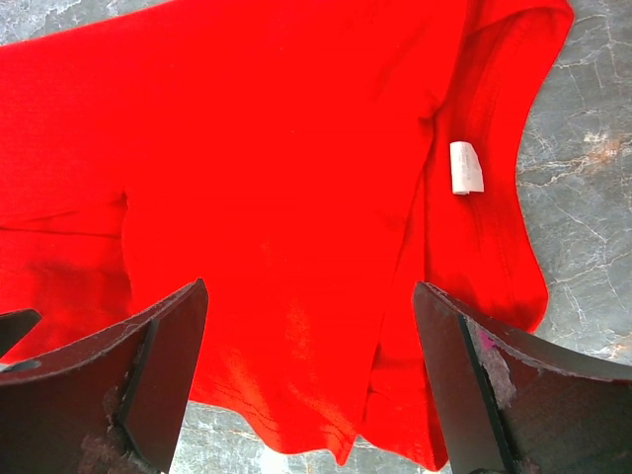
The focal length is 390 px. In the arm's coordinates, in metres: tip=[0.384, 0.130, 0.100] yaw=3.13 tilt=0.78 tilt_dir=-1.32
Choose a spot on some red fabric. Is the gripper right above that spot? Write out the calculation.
Red fabric: pixel (253, 147)
Going straight down, the gripper lands at: (343, 258)
Error right in the image ≈ -0.052 m
Error up in the image ≈ 0.063 m
Image right, in the arm's axes = (cos(yaw), sin(yaw)) = (cos(3.13), sin(3.13)) = (-1.000, 0.012)
Image up, in the arm's axes = (-sin(yaw), cos(yaw)) = (-0.012, -1.000)
Move = error right × image right + error up × image up = -0.052 × (-1.000, 0.012) + 0.063 × (-0.012, -1.000) = (0.051, -0.064) m
New position = tip + move = (0.384, 0.130) + (0.051, -0.064) = (0.435, 0.066) m
Distance to move = √(0.051² + (-0.064)²) = 0.082 m
Lined up (within 0.02 m)? 0.082 ≥ 0.02, so no
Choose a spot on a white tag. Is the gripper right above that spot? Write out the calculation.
White tag: pixel (464, 160)
Going straight down, the gripper lands at: (343, 258)
Error right in the image ≈ 0.063 m
Error up in the image ≈ 0.053 m
Image right, in the arm's axes = (cos(yaw), sin(yaw)) = (cos(3.13), sin(3.13)) = (-1.000, 0.012)
Image up, in the arm's axes = (-sin(yaw), cos(yaw)) = (-0.012, -1.000)
Move = error right × image right + error up × image up = 0.063 × (-1.000, 0.012) + 0.053 × (-0.012, -1.000) = (-0.064, -0.052) m
New position = tip + move = (0.384, 0.130) + (-0.064, -0.052) = (0.320, 0.078) m
Distance to move = √((-0.064)² + (-0.052)²) = 0.082 m
Lined up (within 0.02 m)? 0.082 ≥ 0.02, so no
